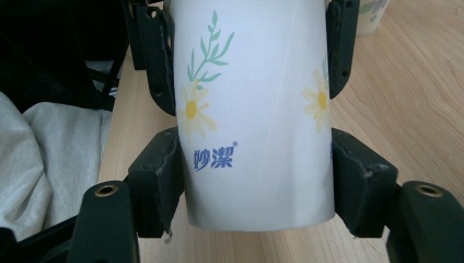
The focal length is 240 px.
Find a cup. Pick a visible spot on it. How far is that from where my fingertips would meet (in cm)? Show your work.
Where the fingertips would meet: at (250, 145), depth: about 11.2 cm
Cup: at (257, 110), depth: about 6.8 cm
Ahead = object depth - fingertip depth = 6.8 - 11.2 = -4.4 cm
Right of the fingertips: about -0.1 cm
Down from the fingertips: about -1.3 cm
Straight-line distance = sqrt(ahead^2 + right^2 + down^2) = sqrt((-4.4)^2 + (-0.1)^2 + (-1.3)^2) = 4.6 cm
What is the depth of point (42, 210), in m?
0.187
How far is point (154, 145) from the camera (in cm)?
8.1
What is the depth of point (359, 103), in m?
0.219
